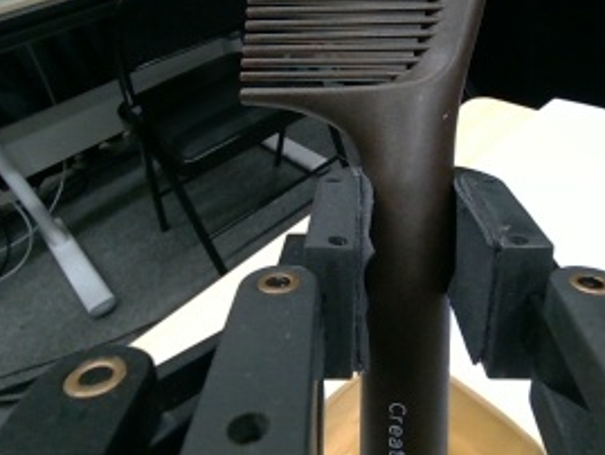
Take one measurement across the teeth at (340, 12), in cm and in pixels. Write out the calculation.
Physical size ≈ 4.0 cm
Opposite edges: (248, 12), (439, 12)
Size in the image = 439 - 248 = 191 px
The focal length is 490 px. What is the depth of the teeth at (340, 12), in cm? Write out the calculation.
Distance = focal length × physical size / size in the image = 490 × 4.0 / 191 = 10.3 cm
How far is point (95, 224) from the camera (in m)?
1.56
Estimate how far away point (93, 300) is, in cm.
124.9
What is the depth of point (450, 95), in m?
0.10
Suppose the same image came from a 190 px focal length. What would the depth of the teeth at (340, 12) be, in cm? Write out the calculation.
Distance = focal length × physical size / size in the image = 190 × 4.0 / 191 = 4.0 cm
